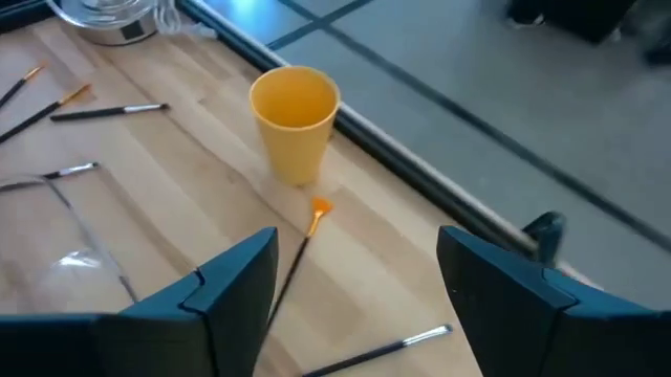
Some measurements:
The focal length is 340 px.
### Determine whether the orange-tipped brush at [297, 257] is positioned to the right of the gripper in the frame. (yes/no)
no

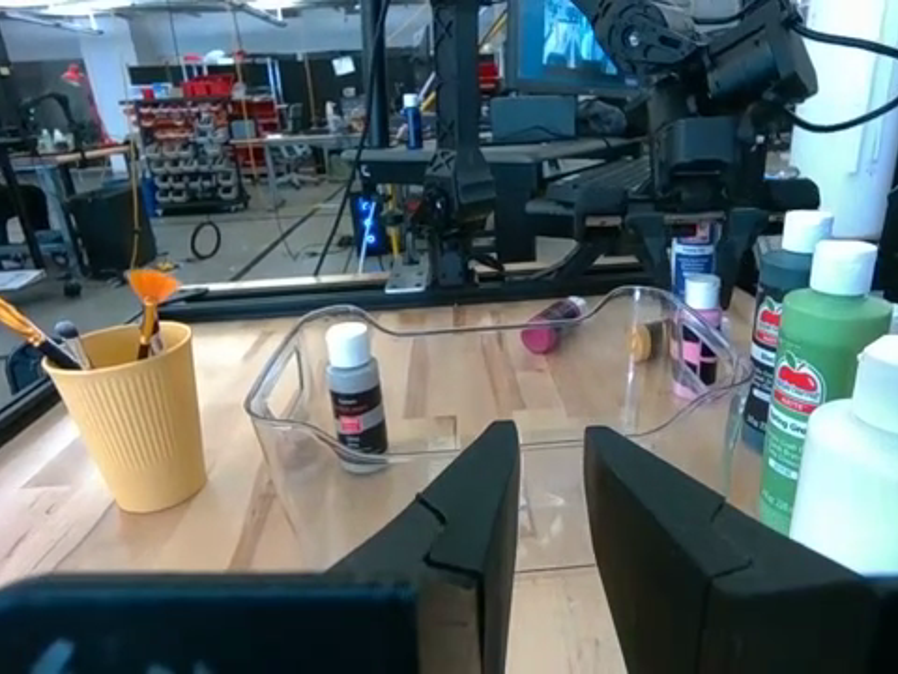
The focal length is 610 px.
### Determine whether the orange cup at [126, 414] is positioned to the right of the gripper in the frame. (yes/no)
no

